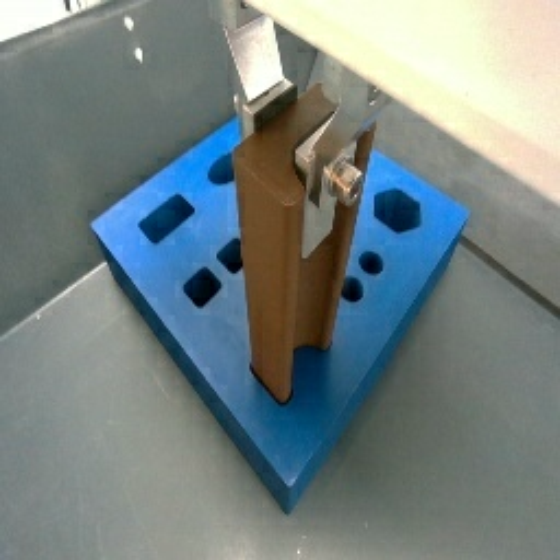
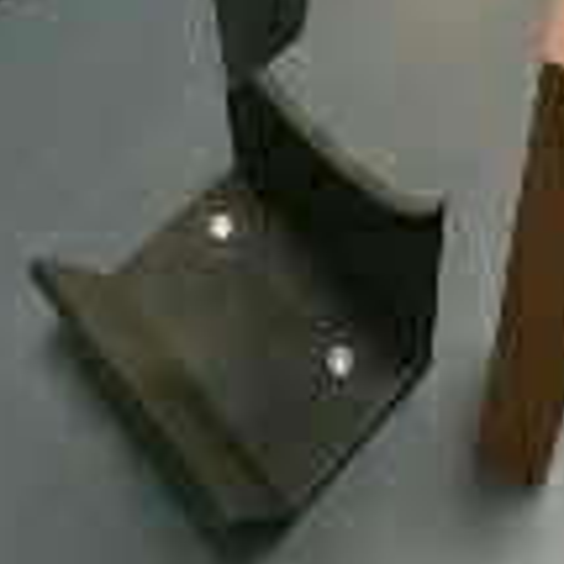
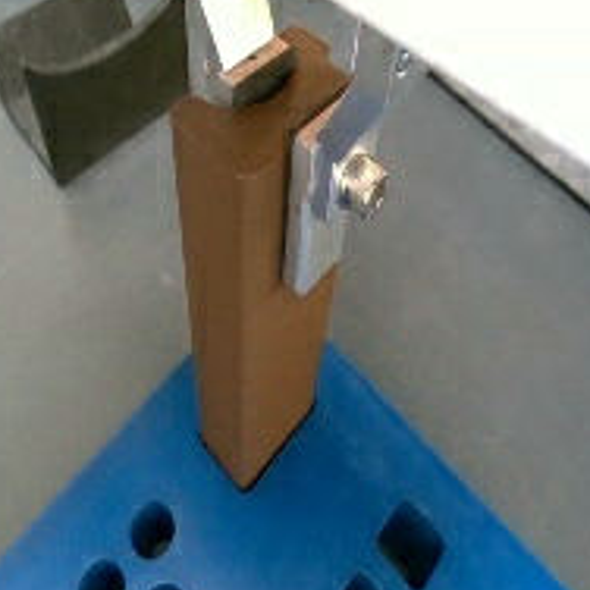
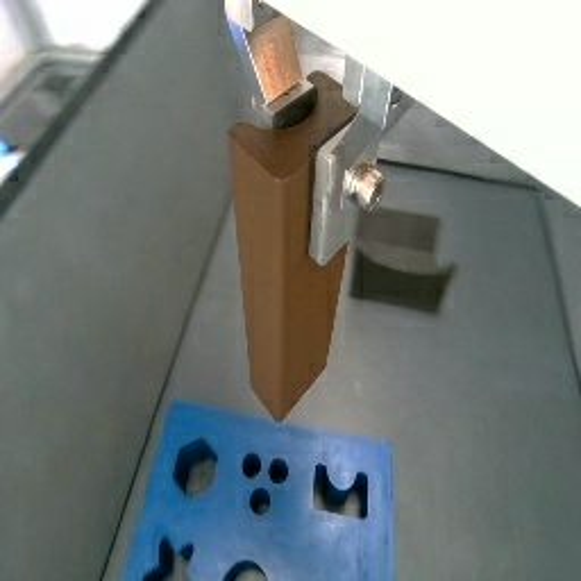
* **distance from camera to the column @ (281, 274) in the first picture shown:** 5 in
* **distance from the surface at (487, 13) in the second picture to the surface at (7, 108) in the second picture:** 10 in
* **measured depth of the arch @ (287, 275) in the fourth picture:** 6 in
